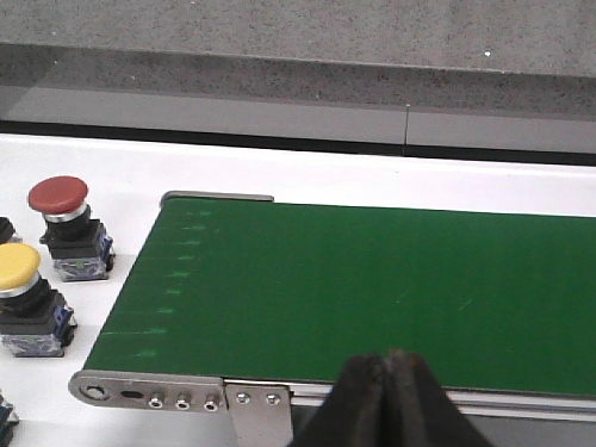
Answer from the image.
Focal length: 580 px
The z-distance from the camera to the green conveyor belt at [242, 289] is 13 in.
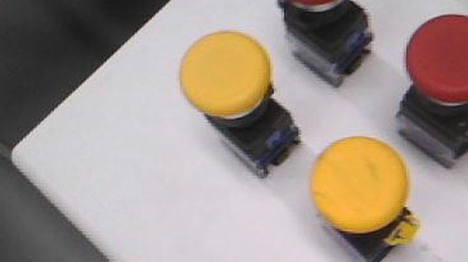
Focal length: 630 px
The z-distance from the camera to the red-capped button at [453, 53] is 10 in.
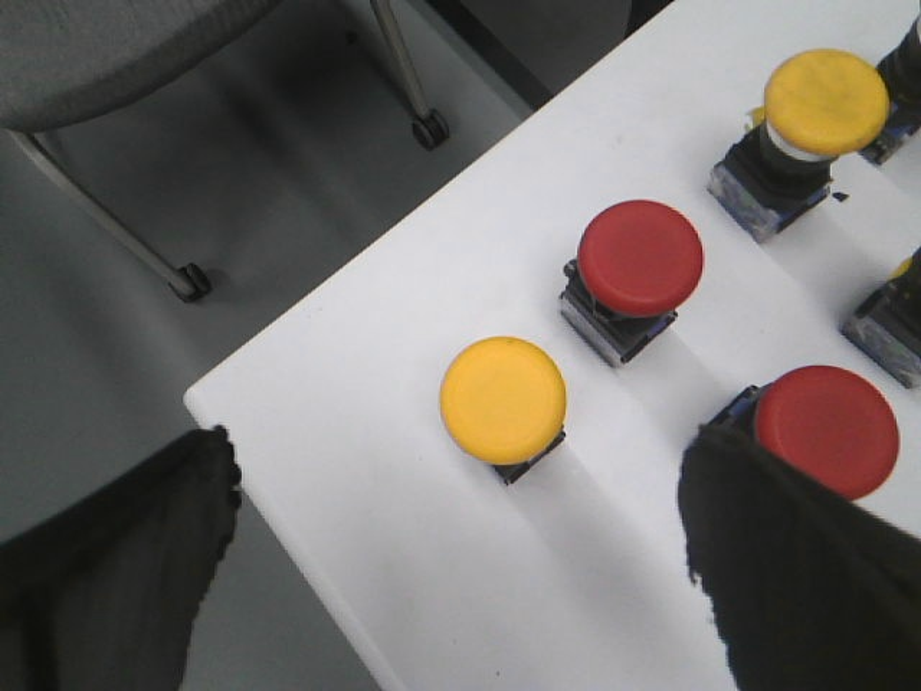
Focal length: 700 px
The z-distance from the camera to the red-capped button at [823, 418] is 9 in.
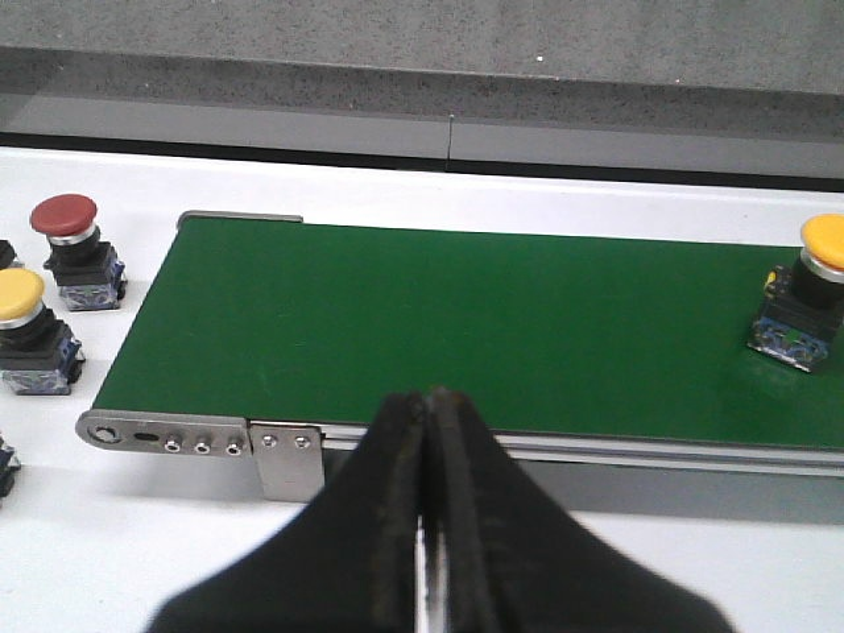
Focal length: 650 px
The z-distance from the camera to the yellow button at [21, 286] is 14 in.
